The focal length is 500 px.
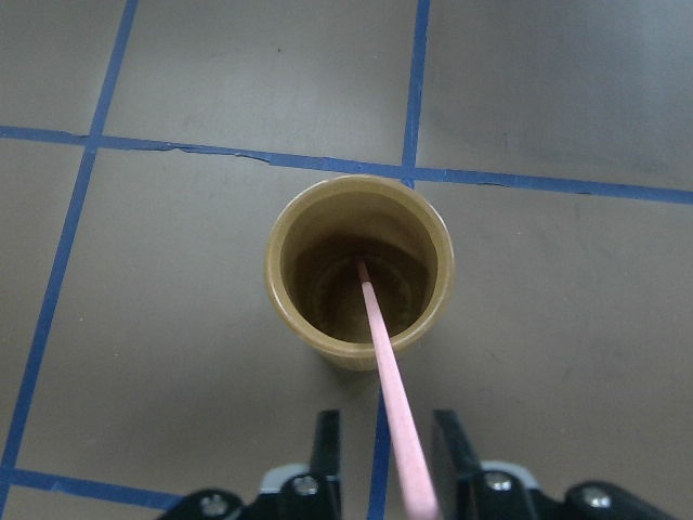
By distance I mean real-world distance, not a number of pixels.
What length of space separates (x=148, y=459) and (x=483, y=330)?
9.14 inches

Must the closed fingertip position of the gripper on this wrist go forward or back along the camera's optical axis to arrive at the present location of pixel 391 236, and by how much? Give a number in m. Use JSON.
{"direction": "forward", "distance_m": 0.108}

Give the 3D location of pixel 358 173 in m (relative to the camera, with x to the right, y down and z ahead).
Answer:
(0.004, -0.061, 0.369)

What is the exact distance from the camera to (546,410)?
0.317m

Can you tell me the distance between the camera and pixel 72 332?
345 millimetres

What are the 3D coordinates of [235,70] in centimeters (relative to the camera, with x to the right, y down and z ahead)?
(-9.2, -14.6, 39.3)

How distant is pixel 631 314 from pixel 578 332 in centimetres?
3.8

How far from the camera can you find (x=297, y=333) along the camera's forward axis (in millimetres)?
202

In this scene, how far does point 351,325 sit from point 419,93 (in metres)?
0.185

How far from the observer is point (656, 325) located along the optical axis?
327 millimetres

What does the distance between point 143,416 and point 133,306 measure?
7.5 cm

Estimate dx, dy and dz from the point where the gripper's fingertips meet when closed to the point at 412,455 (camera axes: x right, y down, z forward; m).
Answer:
(0.005, -0.008, -0.029)

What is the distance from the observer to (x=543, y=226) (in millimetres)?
348

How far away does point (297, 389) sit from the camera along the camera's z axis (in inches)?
12.87

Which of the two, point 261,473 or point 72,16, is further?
point 72,16

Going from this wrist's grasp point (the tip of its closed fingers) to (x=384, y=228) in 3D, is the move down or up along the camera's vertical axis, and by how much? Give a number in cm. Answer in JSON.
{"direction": "up", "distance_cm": 7.5}

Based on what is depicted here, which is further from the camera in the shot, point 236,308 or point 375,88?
point 375,88

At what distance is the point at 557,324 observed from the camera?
33.0 centimetres

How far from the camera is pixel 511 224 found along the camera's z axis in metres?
0.350

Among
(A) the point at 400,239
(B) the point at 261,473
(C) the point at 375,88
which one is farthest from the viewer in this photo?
(C) the point at 375,88

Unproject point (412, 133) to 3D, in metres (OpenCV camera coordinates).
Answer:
(0.044, -0.091, 0.372)

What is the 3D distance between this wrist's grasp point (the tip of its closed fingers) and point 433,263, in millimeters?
93

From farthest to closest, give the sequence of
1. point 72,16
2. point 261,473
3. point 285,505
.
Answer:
point 72,16 > point 261,473 > point 285,505

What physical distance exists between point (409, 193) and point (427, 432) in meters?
0.171

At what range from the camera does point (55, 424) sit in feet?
1.079

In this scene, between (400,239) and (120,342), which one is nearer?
(400,239)

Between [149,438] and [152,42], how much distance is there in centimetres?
30.3
